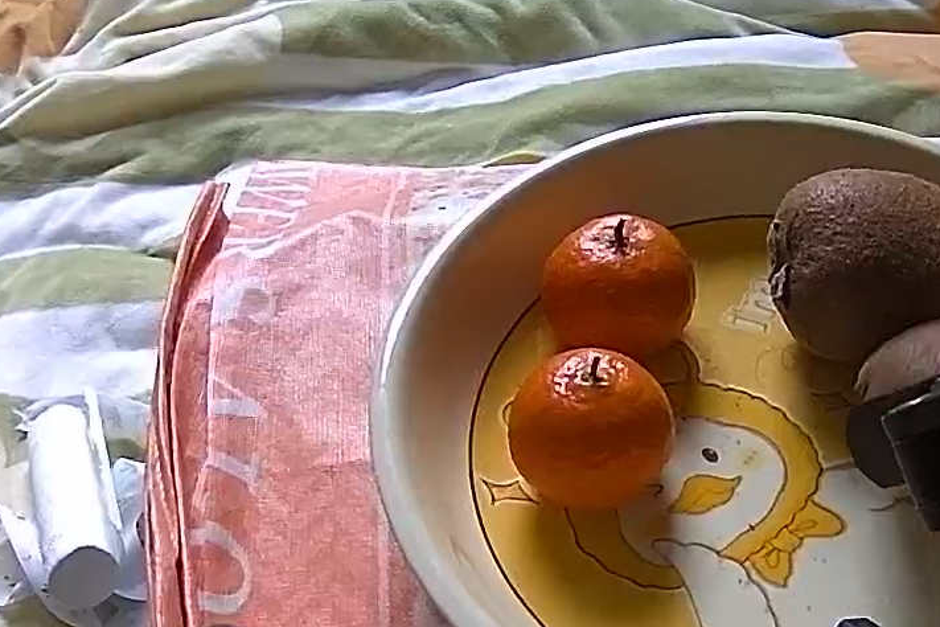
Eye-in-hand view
Prompt: After turning the image 90 degrees clockwise, is the kiwi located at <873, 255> below or above the small mandarin located at <587, 417>?
Response: below

Prompt: If you tore the picture into two strips with a vertical tear separating the kiwi from the small mandarin located at <587, 417>, which strip would the kiwi be on, the right or left strip?
Response: right

Prompt: If the cream plate located at <674, 619> were slid straight up to the top edge of the photo, would it still be in the left half?
Response: no

Prompt: If you slide a card upward over the picture from the bottom, which of the small mandarin located at <587, 417> or the kiwi disappears later?
Response: the kiwi

